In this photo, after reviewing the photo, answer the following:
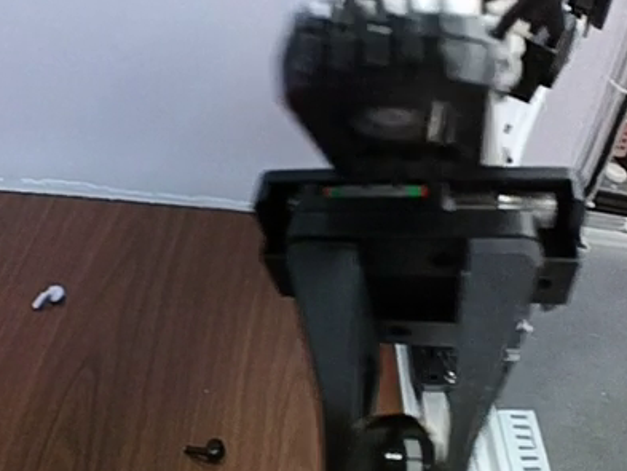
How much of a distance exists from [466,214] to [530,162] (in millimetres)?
595

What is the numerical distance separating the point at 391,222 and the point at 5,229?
0.563 m

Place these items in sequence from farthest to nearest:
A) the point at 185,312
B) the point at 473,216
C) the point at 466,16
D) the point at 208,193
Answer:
the point at 208,193
the point at 185,312
the point at 473,216
the point at 466,16

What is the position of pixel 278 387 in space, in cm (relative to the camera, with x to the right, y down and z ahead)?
(-2.9, 13.1, 45.2)

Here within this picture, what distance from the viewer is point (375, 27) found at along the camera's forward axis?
76 millimetres

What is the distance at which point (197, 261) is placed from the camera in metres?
0.563

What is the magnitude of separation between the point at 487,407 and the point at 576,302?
1.781 ft

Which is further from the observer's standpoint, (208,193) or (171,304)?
(208,193)

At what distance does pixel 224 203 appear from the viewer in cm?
66.4

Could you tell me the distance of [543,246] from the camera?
153mm

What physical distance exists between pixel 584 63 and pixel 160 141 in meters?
0.542

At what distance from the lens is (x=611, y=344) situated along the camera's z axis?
1.772ft

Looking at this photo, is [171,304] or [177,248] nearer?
[171,304]

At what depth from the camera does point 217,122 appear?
0.633 metres

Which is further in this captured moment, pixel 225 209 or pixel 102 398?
pixel 225 209

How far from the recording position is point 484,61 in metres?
0.075

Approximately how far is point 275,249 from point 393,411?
32.4cm

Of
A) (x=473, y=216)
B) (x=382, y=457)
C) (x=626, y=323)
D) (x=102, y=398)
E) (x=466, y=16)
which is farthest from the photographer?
(x=626, y=323)

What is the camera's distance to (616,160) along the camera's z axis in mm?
939

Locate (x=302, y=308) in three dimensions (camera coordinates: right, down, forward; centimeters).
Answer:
(-0.3, 1.9, 14.1)

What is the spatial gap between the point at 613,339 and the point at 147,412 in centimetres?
50.3

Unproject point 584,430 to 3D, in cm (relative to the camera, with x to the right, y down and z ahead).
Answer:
(26.1, 18.2, 44.6)

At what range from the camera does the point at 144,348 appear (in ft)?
1.515
